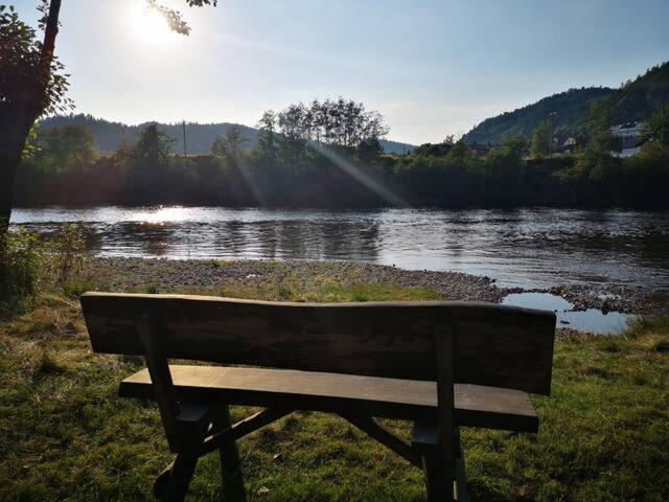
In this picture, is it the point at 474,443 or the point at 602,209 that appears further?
the point at 602,209

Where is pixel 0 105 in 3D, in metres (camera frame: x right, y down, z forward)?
(-5.54, -2.42, 7.89)

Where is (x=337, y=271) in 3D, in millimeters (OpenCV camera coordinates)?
(104, 810, 18906)

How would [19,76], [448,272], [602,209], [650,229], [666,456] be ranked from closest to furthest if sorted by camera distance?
[666,456] → [19,76] → [448,272] → [650,229] → [602,209]

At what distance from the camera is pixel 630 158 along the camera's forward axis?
235ft

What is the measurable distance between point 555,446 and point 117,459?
3255 mm

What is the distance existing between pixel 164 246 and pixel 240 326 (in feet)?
94.7

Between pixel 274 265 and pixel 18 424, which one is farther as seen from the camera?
pixel 274 265

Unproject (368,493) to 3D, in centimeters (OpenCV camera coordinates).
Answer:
(22, 157, 309)

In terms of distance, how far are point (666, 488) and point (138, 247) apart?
2925 centimetres

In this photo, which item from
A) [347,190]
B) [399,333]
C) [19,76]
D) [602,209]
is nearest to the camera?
[399,333]

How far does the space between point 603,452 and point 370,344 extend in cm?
250

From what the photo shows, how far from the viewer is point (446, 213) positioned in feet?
172

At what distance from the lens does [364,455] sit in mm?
3553

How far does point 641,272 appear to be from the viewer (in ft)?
64.5

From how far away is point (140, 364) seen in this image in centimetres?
523

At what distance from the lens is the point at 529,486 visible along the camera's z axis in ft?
10.4

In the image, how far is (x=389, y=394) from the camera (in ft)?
8.34

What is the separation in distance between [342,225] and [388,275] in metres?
23.3

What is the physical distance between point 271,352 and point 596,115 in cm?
9053

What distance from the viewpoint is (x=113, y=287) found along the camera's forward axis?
1203cm

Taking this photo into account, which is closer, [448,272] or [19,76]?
[19,76]

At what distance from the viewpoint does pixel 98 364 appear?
16.7ft
